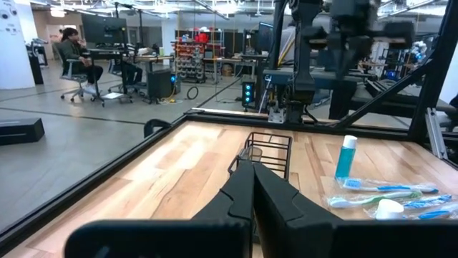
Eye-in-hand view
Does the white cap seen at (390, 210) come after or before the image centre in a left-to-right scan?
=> After
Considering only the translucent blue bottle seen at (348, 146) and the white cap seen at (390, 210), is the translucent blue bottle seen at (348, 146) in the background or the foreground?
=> The background
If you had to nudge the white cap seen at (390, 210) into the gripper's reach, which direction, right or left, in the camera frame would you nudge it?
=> Left
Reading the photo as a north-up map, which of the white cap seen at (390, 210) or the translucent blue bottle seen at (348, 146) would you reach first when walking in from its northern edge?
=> The translucent blue bottle
